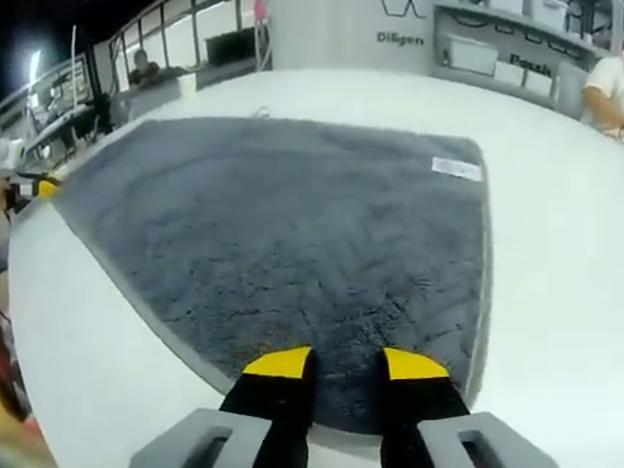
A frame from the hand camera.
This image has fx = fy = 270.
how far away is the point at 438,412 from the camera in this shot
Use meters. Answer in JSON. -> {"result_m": 0.061}
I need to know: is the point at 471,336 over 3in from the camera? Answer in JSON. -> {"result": true}
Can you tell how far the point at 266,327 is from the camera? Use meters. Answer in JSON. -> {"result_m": 0.134}
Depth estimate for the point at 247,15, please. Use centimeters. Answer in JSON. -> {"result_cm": 277.4}
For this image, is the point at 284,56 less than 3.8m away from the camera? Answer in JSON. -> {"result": true}
